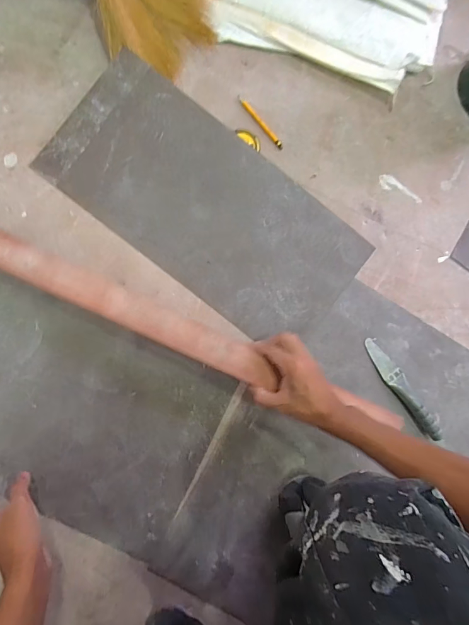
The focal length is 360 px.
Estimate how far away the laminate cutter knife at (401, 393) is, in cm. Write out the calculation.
Edges: (365, 340), (441, 442)
Physical span parallel to the image plane ≈ 22.7 cm
Span in pixels = √((441 − 365)² + (442 − 340)²) = 127 px
Depth = focal length × physical span ÷ span in pixels = 360 × 22.7 ÷ 127 = 64.3 cm
